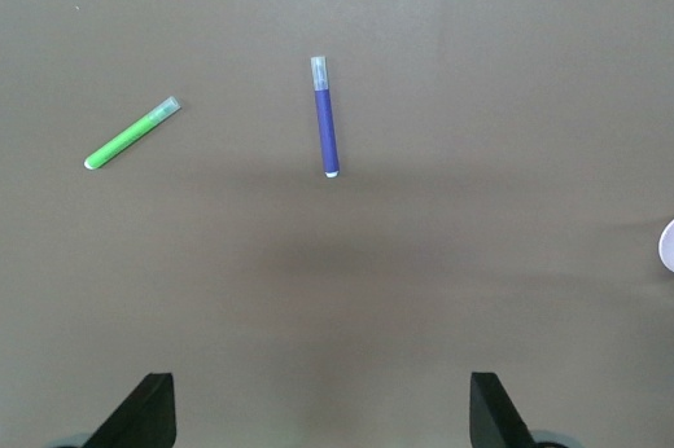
1. What lateral offset do the fingertips have to make up to be aligned with the purple pen near (318, 62) (centimetres)? Use a full sentence.
The lateral shift required before the jaws line up with the purple pen near (318, 62) is 3.0 cm to the left.
2. Along the viewing direction, how far away is the purple pen near (318, 62) (centimetres)? Use a full sentence.
The camera depth at the purple pen near (318, 62) is 53.3 cm.
3. For alignment with the purple pen near (318, 62), how much vertical motion in the tool frame does the gripper need (centimetres)? Use a full sentence.
The gripper's vertical error to the purple pen near (318, 62), expressed in its own frame, is 16.9 cm up.
